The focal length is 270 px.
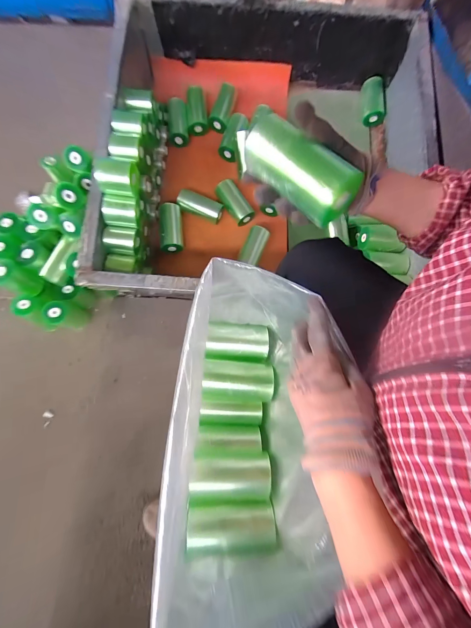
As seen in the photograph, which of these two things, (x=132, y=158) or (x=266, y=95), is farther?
(x=266, y=95)

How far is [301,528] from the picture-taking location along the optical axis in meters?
0.33

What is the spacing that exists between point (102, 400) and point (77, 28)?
144.8 centimetres

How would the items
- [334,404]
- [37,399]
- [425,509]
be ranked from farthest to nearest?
[37,399]
[334,404]
[425,509]

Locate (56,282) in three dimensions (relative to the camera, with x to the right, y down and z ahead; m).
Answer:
(-0.421, -0.074, 0.632)

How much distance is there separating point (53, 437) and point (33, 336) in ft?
0.88

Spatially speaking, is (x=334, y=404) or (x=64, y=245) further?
(x=64, y=245)

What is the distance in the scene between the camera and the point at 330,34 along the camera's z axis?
740 millimetres

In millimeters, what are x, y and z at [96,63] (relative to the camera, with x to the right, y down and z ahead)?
(-626, -1135, 1213)

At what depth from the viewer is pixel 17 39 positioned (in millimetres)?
1105

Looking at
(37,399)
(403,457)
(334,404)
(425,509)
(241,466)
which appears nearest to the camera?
(425,509)

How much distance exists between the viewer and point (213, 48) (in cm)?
77.4

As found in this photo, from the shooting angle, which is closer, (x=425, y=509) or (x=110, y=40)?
(x=425, y=509)

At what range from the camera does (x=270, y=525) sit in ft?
1.24

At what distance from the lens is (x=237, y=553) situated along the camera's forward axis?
0.36 metres

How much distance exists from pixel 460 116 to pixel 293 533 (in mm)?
889

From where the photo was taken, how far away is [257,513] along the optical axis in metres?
0.39

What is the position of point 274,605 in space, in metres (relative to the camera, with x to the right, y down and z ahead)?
(0.033, 0.250, 0.230)

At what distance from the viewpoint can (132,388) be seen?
26.63 inches

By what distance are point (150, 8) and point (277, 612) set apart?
116.0cm

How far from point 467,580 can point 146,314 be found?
696 millimetres

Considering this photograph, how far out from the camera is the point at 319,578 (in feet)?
0.82

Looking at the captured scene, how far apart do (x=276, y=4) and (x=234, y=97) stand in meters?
0.22
